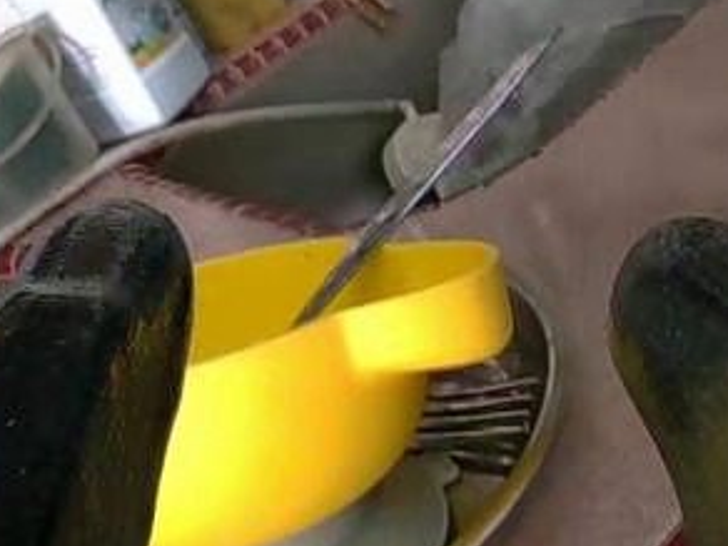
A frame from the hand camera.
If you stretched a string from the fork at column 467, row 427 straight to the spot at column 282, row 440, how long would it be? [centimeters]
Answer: 7.7
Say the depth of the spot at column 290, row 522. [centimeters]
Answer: 22.2
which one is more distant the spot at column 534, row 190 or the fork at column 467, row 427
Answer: spot at column 534, row 190
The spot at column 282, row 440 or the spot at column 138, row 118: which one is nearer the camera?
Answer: spot at column 282, row 440
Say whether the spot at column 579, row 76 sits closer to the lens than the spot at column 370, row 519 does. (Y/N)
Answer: N
